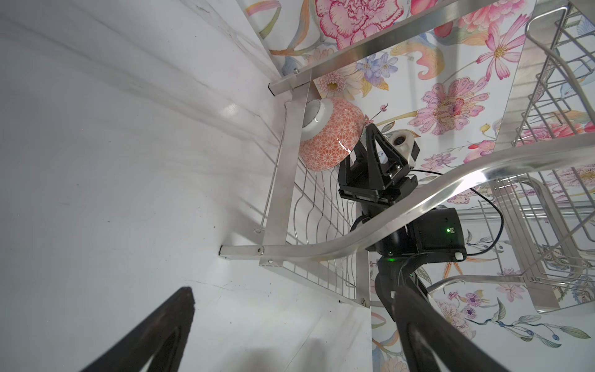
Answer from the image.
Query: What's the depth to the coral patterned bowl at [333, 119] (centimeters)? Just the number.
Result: 28.1
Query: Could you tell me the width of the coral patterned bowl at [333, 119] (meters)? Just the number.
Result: 0.079
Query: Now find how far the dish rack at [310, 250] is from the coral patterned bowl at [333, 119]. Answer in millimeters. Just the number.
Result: 174
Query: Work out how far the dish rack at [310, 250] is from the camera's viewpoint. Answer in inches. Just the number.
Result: 6.8
